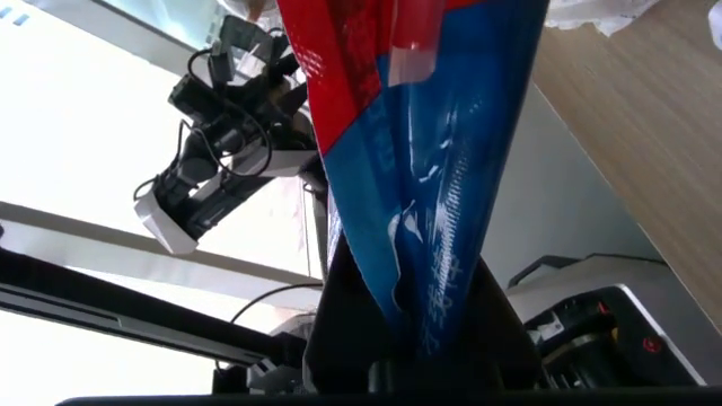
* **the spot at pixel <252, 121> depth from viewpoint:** 608 mm
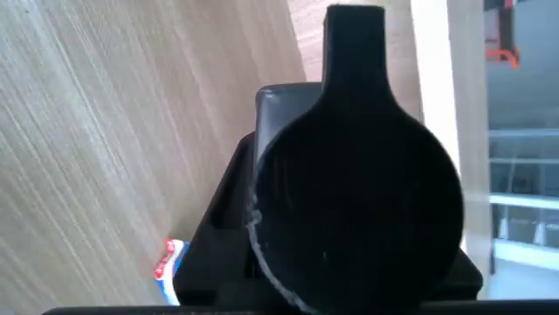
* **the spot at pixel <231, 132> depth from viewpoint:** 400 mm
